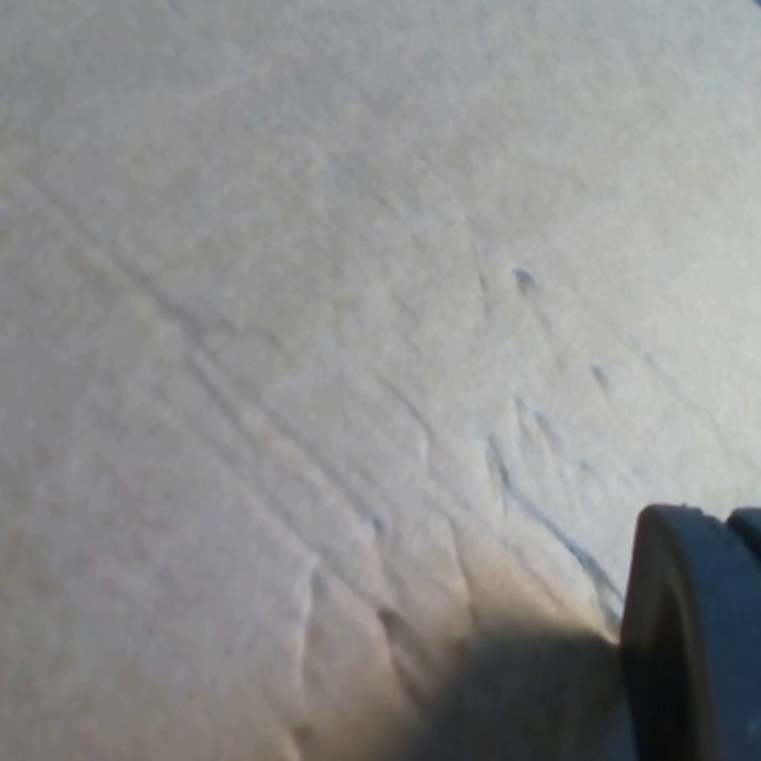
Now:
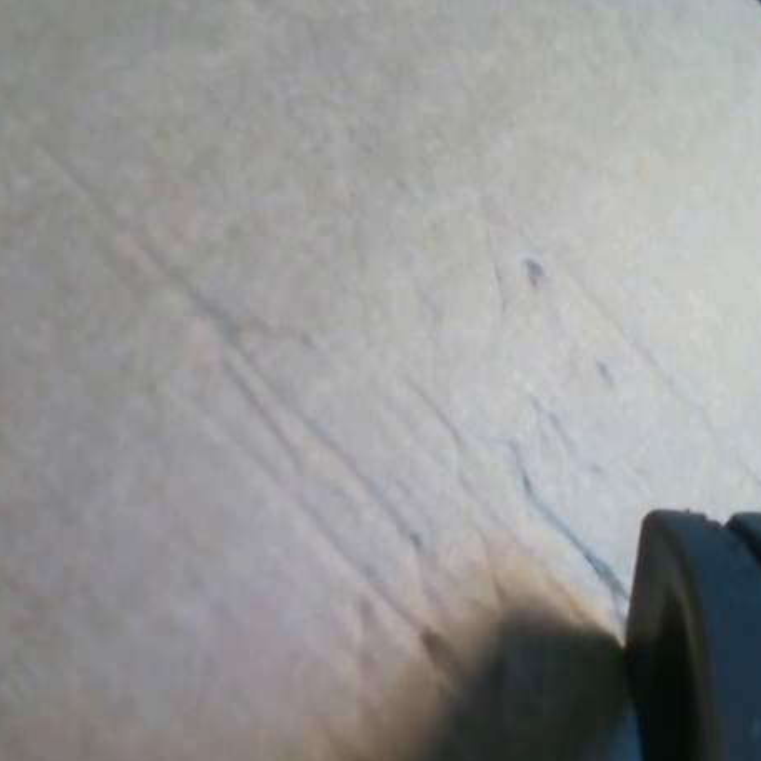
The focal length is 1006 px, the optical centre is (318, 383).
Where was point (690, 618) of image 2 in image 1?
on the gripper
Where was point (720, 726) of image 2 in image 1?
on the gripper
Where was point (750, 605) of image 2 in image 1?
on the gripper
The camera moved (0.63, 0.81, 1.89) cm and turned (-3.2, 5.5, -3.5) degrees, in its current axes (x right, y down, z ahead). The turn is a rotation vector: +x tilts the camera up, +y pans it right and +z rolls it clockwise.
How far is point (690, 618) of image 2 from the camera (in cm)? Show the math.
Same point in image 1: it moves with the camera, so can't triangulate
Depth ≈ 9.0 cm
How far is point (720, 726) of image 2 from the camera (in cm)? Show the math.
Same point in image 1: it moves with the camera, so can't triangulate
Depth ≈ 7.4 cm
